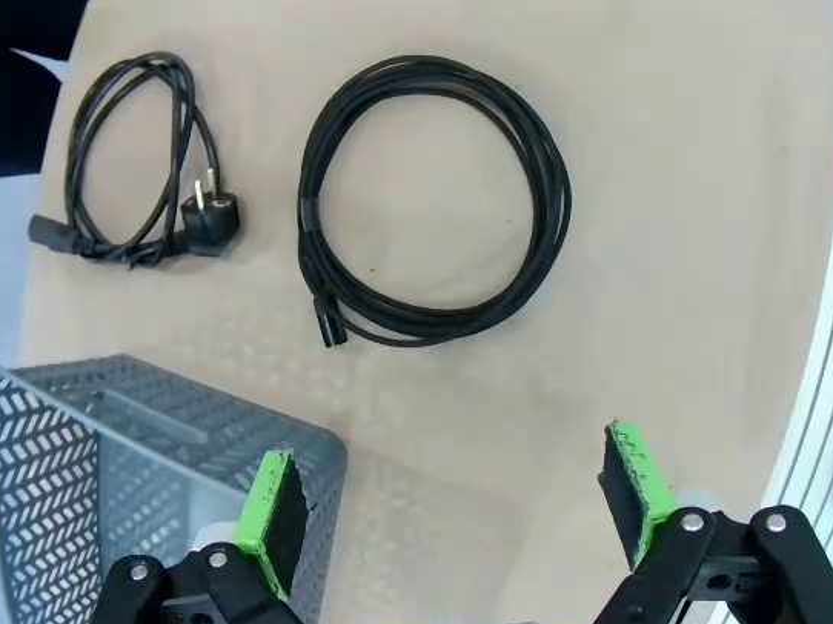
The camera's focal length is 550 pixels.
### the large round coil at (431,200), width
Approximately 162 millimeters.

### Looking at this photo, what's the depth of the smaller looped coil at (132,162)?
That's 347 millimeters.

